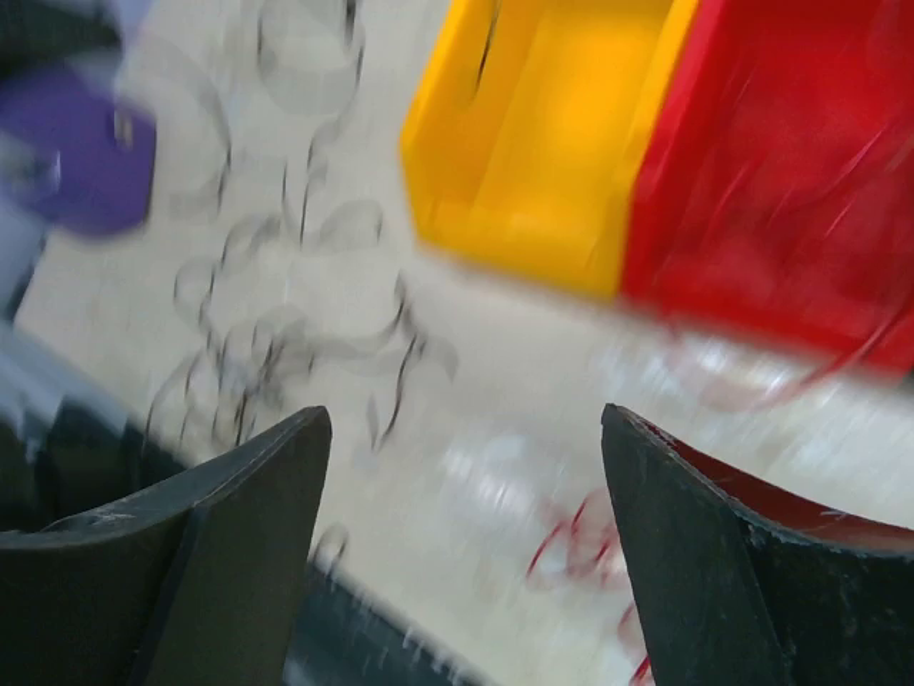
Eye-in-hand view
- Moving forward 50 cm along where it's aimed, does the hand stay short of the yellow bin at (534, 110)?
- no
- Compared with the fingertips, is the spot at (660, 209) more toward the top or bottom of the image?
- top
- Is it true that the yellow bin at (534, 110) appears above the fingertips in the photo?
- yes
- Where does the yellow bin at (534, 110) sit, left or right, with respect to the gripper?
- right
